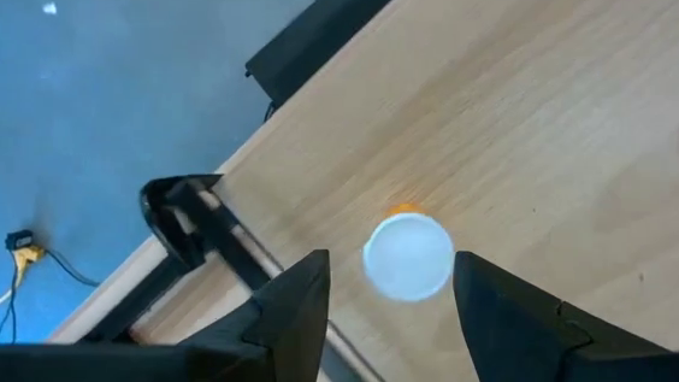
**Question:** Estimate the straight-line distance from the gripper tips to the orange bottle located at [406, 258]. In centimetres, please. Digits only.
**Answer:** 0.8

